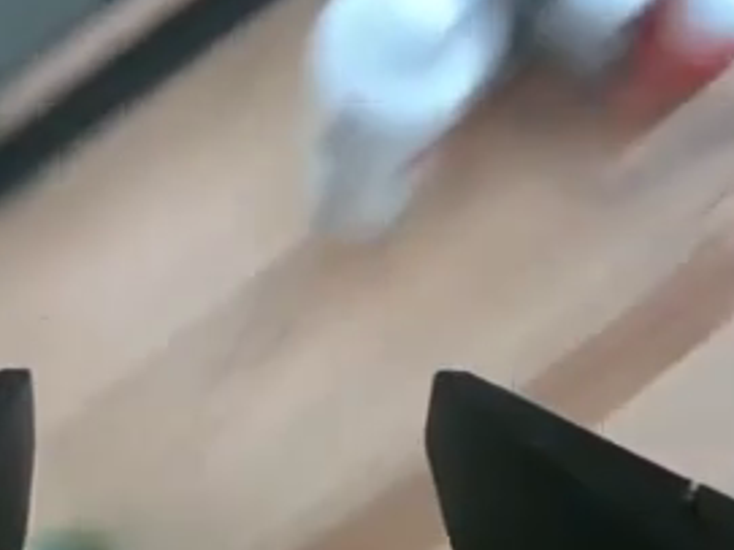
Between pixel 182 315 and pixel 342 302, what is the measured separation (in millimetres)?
66

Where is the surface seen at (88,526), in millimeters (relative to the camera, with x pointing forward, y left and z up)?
(336, 110, -101)

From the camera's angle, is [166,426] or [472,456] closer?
[472,456]

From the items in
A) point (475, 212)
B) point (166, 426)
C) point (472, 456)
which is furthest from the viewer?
point (475, 212)

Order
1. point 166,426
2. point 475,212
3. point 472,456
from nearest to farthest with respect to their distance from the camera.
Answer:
point 472,456, point 166,426, point 475,212

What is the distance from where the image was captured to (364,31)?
0.243 m

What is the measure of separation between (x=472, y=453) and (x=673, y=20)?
0.804 feet

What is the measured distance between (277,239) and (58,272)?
0.311 feet

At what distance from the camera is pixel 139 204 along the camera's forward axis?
370 mm

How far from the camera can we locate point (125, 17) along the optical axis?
0.377 m

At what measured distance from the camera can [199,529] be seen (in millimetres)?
342

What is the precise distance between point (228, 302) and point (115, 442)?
7.4 cm

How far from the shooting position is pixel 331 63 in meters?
0.246

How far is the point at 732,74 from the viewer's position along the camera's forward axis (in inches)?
16.13

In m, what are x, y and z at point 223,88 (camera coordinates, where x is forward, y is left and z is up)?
(0.385, 0.064, 0.083)

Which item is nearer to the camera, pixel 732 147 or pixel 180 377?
pixel 180 377

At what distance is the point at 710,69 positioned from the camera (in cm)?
32.2

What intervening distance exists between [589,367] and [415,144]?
0.144 m

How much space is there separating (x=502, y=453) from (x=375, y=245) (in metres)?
0.285

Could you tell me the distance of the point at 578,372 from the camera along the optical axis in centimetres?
37.5

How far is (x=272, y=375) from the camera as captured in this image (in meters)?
0.359

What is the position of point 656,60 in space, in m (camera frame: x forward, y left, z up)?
(0.326, -0.097, 0.074)

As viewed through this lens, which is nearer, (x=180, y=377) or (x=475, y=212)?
(x=180, y=377)
